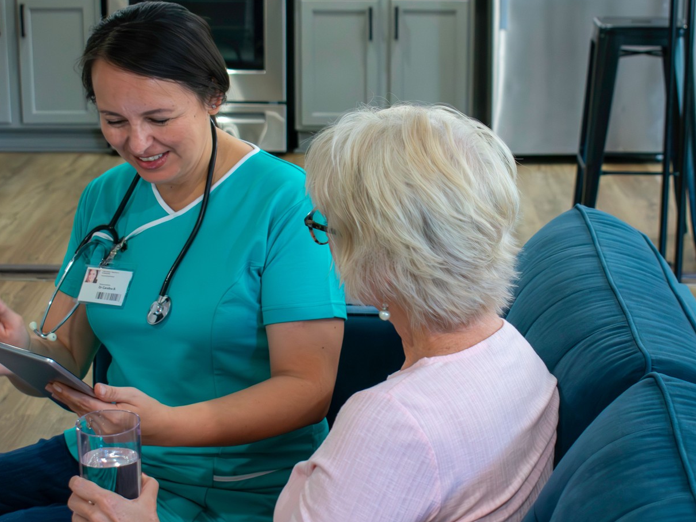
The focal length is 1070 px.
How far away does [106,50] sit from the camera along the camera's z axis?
1472 mm

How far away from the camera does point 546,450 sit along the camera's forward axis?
45.3 inches

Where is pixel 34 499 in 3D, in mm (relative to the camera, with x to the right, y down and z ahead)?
(-459, 349, 1565)

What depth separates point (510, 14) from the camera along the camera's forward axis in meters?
5.17

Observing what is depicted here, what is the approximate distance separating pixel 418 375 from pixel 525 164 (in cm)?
448

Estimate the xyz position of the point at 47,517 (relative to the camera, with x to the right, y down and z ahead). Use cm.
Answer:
(-41, 35, 147)

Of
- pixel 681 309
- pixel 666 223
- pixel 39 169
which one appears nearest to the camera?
pixel 681 309

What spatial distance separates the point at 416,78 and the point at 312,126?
59 centimetres

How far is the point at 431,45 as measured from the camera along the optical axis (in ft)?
17.4

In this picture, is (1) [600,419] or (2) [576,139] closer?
(1) [600,419]

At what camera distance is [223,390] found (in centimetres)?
148

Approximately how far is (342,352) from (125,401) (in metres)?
0.58

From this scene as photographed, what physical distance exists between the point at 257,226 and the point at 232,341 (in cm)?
16

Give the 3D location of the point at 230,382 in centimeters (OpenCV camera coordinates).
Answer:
(-16, 17, 148)

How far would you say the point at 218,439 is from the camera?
138 cm

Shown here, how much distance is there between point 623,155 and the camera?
14.3 ft

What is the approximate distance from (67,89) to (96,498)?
454 cm

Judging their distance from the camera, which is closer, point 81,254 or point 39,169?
point 81,254

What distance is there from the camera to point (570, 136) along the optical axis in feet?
17.5

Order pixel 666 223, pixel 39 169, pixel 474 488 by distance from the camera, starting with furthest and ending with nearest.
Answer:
pixel 39 169 → pixel 666 223 → pixel 474 488

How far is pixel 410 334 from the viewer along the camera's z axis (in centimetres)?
112

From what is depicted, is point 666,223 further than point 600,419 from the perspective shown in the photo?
Yes

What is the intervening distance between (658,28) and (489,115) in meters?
1.61
